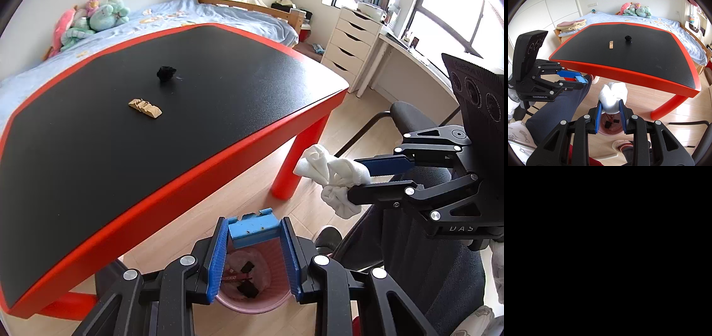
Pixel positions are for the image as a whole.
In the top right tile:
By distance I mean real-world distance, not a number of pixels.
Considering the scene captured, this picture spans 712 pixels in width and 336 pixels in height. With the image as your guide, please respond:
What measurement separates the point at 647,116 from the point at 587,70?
558mm

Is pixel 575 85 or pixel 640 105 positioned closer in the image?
pixel 575 85

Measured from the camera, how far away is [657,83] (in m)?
0.18

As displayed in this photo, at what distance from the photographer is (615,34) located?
336 mm

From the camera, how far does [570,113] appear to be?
0.31m

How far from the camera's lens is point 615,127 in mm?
492

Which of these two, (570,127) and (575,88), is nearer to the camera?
(570,127)

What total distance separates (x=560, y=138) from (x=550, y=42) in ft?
5.49

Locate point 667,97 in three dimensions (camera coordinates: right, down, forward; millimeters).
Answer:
(537, 139, 587)

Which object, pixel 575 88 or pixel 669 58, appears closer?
pixel 575 88

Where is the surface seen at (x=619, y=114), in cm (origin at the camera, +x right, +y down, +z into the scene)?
(7.0, 23.6, 54.9)

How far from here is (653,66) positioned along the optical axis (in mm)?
193

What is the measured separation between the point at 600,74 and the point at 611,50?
3.74 inches

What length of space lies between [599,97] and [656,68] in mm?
174

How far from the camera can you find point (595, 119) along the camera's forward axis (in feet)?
0.25

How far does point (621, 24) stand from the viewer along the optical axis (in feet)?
1.46

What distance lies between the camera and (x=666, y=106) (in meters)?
0.33
